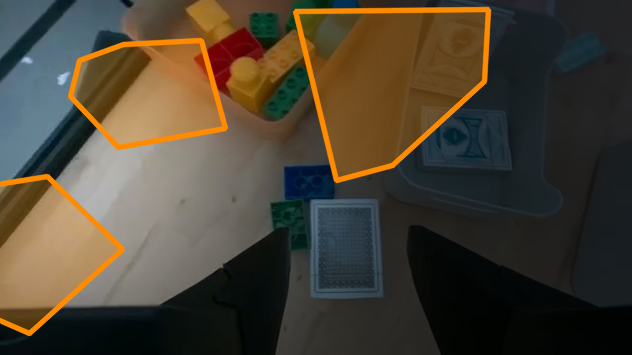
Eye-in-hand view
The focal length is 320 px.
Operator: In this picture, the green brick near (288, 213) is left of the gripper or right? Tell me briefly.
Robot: It's left for the green brick near (288, 213).
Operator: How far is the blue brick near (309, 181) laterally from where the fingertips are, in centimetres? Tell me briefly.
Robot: Around 1.9 cm to the left.
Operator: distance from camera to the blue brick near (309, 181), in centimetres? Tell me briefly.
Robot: Close to 31.1 cm.
